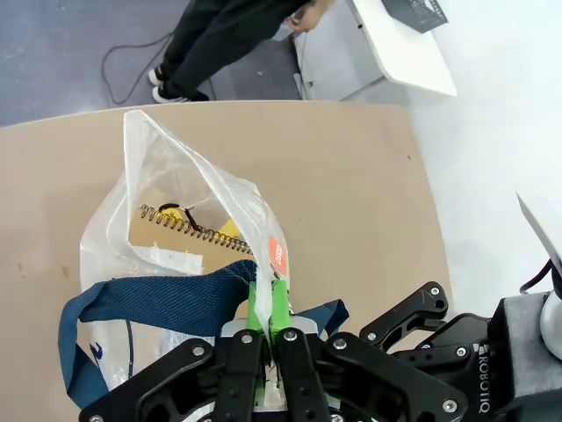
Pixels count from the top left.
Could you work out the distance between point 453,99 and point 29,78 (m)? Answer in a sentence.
A straight line from point 453,99 to point 29,78 would be 1.804 m long.
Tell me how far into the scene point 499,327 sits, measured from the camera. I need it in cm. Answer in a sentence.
In camera coordinates, point 499,327 has a depth of 11.6 cm.
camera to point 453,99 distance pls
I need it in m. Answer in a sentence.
The z-distance from the camera to point 453,99 is 1.160 m.
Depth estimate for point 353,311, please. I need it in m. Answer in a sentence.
In camera coordinates, point 353,311 has a depth of 0.544 m.
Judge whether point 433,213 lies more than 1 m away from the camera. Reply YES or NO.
NO
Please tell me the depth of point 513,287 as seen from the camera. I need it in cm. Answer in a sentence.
In camera coordinates, point 513,287 has a depth of 106.4 cm.
